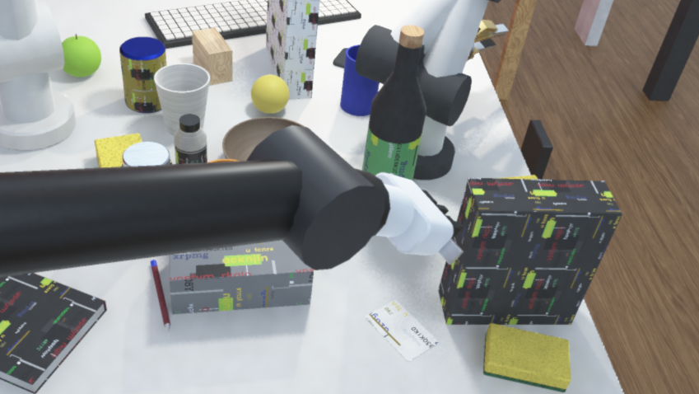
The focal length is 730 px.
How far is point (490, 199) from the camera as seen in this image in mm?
850

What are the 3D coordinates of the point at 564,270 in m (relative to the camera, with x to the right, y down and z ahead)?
(0.266, 0.091, 0.913)

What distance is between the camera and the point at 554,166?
262.8 centimetres

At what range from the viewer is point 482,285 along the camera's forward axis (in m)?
0.918

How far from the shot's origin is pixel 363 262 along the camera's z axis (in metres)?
1.035

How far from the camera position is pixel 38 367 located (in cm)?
83.0

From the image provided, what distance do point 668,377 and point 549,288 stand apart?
1.241 m

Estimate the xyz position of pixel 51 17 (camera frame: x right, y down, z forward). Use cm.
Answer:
(-43.7, -26.3, 107.2)

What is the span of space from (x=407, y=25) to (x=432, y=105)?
0.615 ft

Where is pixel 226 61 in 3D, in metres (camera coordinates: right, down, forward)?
(-0.221, -0.244, 1.318)

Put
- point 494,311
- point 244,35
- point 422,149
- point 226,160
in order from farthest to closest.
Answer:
1. point 244,35
2. point 422,149
3. point 226,160
4. point 494,311

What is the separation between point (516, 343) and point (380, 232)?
40.4 centimetres

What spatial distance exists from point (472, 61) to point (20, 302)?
978mm

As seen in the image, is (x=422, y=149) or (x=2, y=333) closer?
(x=2, y=333)

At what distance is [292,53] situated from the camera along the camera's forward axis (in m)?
1.264

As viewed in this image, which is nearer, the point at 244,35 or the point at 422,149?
the point at 422,149

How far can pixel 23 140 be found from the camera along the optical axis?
1.125 metres

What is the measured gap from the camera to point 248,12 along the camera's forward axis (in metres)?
1.524

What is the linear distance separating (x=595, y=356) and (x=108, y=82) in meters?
0.924

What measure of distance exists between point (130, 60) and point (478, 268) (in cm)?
65.9

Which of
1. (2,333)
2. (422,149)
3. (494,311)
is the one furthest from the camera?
(422,149)

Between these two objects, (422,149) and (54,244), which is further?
(422,149)

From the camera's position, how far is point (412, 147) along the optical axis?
39.97 inches
